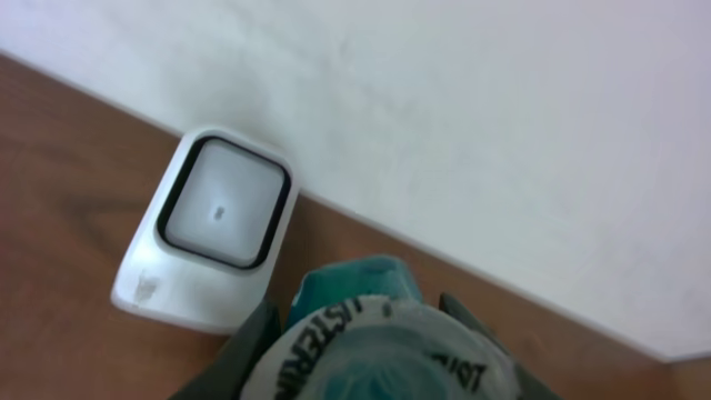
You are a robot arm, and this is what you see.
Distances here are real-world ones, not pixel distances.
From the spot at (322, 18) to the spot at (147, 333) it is 24.3 centimeters.
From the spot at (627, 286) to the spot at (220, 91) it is 50.9 centimeters.
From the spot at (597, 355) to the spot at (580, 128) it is 42.6 centimeters.
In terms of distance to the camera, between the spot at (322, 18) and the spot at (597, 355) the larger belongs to the spot at (597, 355).
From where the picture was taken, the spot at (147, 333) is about 24.6 centimeters away.
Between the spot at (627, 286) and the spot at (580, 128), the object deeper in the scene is the spot at (627, 286).
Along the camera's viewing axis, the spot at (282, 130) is 30.4 centimeters out.
